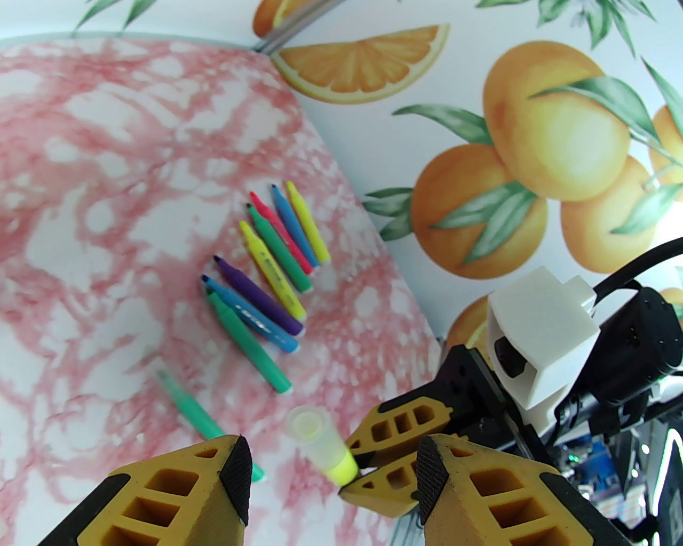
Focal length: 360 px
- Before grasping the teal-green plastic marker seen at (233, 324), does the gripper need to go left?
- yes
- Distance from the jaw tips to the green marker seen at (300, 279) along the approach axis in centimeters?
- about 29.6 centimetres
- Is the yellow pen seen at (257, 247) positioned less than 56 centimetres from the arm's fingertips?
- yes
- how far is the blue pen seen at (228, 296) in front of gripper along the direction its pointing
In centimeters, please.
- about 20.8 centimetres
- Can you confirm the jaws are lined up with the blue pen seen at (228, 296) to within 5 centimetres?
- no
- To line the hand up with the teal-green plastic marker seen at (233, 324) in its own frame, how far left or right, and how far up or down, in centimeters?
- 7.1 centimetres left, 9.3 centimetres down
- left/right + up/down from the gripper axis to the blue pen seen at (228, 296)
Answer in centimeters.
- 7.6 centimetres left, 7.4 centimetres down
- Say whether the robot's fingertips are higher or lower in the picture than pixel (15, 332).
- lower
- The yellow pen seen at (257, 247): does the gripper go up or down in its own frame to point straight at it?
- down
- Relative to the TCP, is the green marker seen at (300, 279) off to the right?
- no
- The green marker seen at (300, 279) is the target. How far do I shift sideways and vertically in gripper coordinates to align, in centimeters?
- 1.7 centimetres left, 10.5 centimetres down
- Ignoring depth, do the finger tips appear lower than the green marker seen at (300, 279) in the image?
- yes
